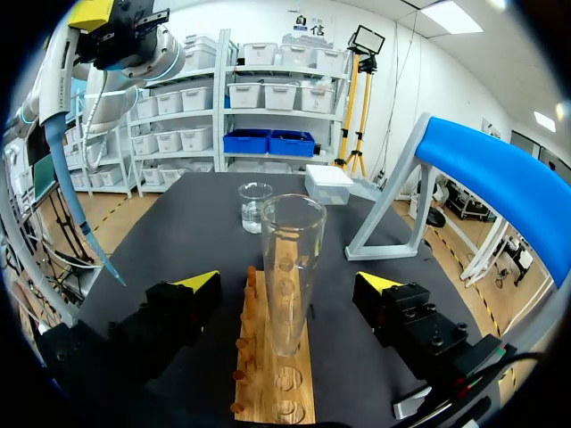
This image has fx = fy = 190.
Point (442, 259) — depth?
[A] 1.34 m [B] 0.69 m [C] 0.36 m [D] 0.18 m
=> A
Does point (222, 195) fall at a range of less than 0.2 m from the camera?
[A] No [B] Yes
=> A
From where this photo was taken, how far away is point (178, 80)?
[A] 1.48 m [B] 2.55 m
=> A
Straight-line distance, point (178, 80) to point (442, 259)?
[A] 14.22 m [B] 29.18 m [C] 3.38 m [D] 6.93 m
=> C
